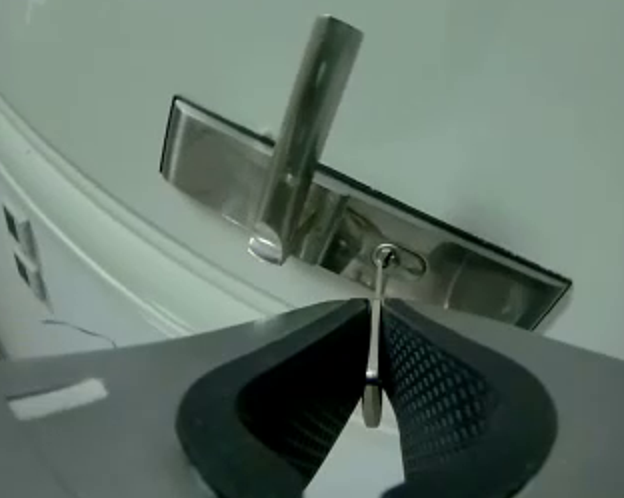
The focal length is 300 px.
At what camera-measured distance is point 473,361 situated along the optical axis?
6.4 centimetres

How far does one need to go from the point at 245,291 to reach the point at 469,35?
0.846 feet

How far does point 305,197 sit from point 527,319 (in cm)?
18.0

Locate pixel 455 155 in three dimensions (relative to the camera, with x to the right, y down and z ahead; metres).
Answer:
(0.082, -0.052, 0.154)

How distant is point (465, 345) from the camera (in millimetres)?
72

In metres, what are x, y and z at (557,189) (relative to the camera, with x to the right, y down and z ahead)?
(0.145, -0.029, 0.141)

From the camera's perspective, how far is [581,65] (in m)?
0.10

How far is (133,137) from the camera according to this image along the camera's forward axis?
237 mm

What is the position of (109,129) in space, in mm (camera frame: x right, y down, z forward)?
(-189, -96, 245)

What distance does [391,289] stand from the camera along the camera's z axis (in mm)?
207

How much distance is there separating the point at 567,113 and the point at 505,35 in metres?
0.06

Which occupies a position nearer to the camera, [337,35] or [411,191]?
[337,35]

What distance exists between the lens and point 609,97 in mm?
103

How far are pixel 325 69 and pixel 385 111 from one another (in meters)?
0.07

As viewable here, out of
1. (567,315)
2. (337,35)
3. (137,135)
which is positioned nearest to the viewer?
(337,35)

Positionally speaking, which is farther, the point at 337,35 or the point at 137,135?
the point at 137,135

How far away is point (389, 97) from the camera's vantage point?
151mm

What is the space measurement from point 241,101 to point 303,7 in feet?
0.24

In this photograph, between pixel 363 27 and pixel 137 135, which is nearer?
pixel 363 27

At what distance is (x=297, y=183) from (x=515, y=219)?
135mm

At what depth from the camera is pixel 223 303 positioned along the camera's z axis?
28.9 cm

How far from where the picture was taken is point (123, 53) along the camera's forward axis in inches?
7.98

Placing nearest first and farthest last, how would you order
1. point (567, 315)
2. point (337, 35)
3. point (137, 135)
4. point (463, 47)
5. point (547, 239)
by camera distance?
point (337, 35), point (463, 47), point (547, 239), point (567, 315), point (137, 135)
